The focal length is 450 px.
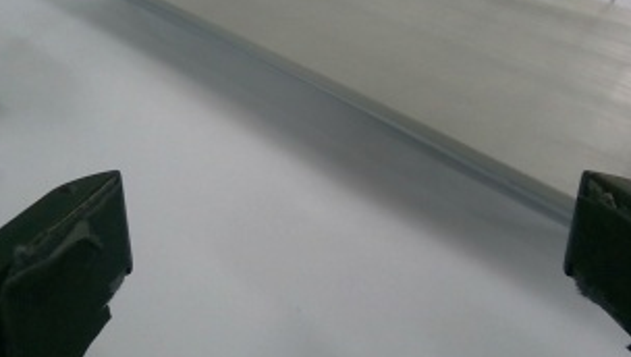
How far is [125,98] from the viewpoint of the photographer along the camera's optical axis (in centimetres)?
29.1

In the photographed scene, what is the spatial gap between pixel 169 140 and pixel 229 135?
37 mm

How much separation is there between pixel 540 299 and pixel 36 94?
324 mm

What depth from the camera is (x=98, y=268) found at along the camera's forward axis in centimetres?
7.6

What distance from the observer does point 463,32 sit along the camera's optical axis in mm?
273

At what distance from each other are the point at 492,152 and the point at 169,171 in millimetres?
171

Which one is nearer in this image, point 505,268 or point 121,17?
point 505,268

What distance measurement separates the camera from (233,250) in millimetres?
219

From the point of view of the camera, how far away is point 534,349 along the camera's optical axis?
18.2 centimetres

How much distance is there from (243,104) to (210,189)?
63 millimetres

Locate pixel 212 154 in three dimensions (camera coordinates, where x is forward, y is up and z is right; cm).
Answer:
(25.5, 1.4, -5.8)

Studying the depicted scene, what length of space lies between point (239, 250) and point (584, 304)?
0.497ft

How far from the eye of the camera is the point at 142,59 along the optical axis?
313 mm

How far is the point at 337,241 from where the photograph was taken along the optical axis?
0.710 ft

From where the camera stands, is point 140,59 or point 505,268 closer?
point 505,268

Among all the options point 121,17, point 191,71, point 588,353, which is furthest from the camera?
point 121,17

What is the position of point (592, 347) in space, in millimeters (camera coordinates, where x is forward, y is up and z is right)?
(180, -66, 108)

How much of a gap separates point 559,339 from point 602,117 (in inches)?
4.48

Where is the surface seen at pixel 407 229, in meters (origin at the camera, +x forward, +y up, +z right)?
(0.217, -0.024, 0.044)

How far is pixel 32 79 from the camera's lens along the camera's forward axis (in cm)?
31.1

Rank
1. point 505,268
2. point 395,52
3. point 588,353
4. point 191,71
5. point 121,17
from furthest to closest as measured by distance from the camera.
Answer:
point 121,17
point 191,71
point 395,52
point 505,268
point 588,353

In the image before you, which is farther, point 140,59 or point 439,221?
point 140,59

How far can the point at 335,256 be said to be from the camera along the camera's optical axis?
0.21 m
